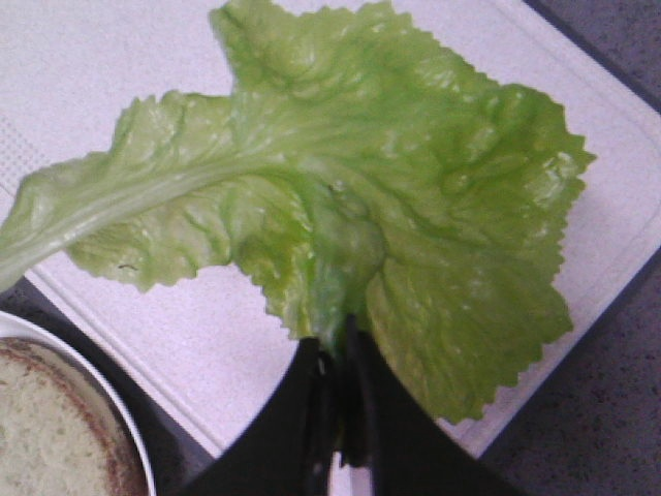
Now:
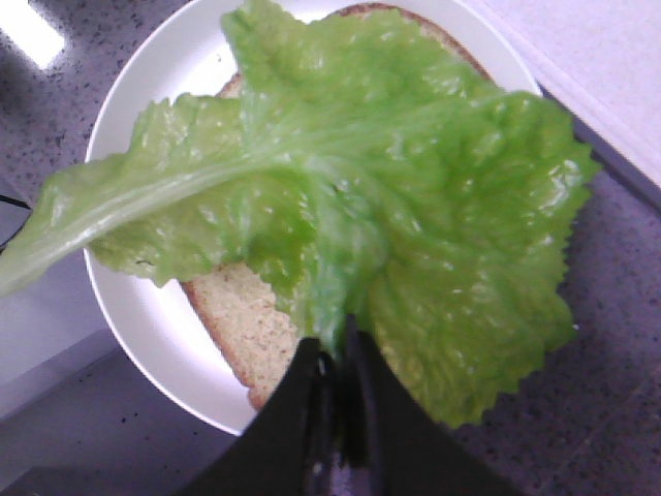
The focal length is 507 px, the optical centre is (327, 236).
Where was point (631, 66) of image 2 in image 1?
[234, 382]
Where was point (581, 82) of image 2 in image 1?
[191, 399]
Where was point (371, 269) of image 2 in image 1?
moved
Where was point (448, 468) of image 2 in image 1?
on the gripper
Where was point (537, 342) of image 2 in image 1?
moved
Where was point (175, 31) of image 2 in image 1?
out of view
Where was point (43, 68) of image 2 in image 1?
out of view
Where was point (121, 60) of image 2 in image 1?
out of view
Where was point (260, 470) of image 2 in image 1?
on the gripper
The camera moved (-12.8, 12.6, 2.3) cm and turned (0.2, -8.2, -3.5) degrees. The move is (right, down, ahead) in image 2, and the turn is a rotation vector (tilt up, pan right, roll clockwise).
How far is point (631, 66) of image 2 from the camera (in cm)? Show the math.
Match in image 1: (234, 382)
Lens distortion: small
With the camera's turn undone = (234, 382) rotated by (-0.2, 8.2, 3.5) degrees = (299, 378)
Parallax in x = 299 - 631 = -332 px
Pixels from centre = 299 - 327 = -28 px
Depth = (focal length × move right - pixels from centre × move ahead) / parallax = (507 × (-12.8) - (-28) × 2.3) / (-332) = (-6489.6 - (-64.4)) / (-332) = -6425.2 / (-332) = 19.4 cm
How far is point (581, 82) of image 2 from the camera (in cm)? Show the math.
Match in image 1: (191, 399)
Lens distortion: small
With the camera's turn undone = (191, 399) rotated by (-0.2, 8.2, 3.5) degrees = (257, 390)
Parallax in x = 257 - 581 = -324 px
Pixels from centre = 257 - 327 = -70 px
Depth = (focal length × move right - pixels from centre × move ahead) / parallax = (507 × (-12.8) - (-70) × 2.3) / (-324) = (-6489.6 - (-161)) / (-324) = -6328.6 / (-324) = 19.5 cm
